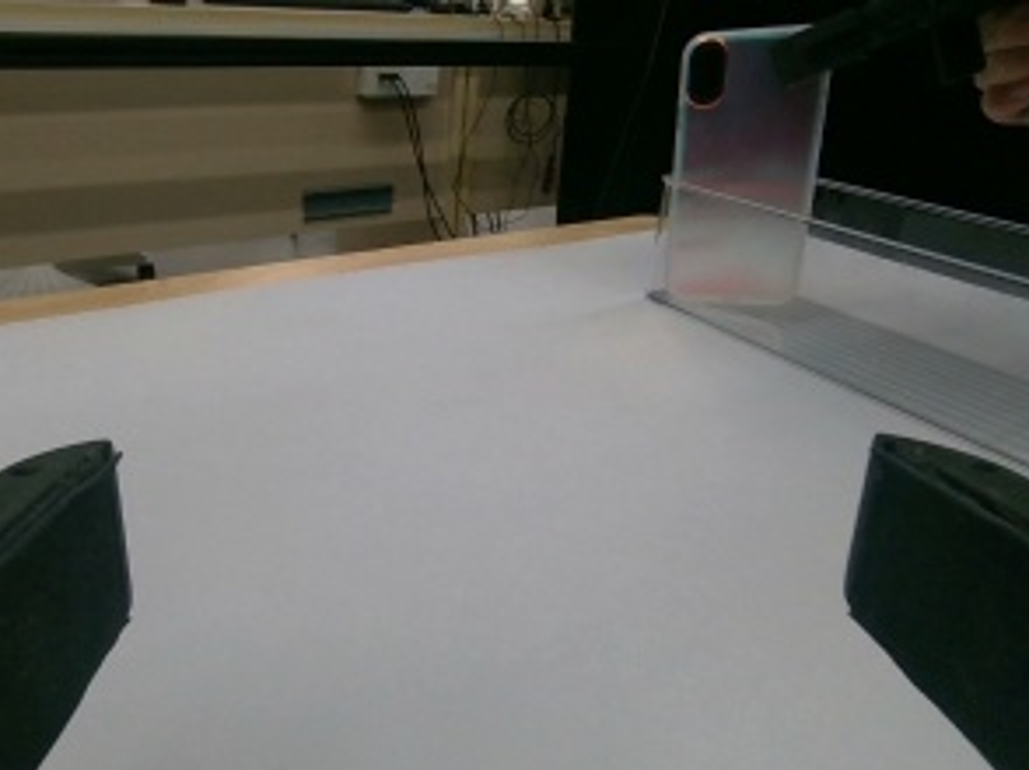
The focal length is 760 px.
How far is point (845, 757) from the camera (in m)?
0.18
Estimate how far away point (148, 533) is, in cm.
25.1
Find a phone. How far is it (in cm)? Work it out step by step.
Location: (747, 127)
Endpoints: (676, 156), (812, 174)
Size in pixels = √((812 − 676)² + (174 − 156)²) = 137 px
Real size ≈ 7.5 cm
Distance from the camera = focal length × real size ÷ size in pixels = 760 × 7.5 ÷ 137 = 41.6 cm
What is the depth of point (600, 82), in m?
1.46
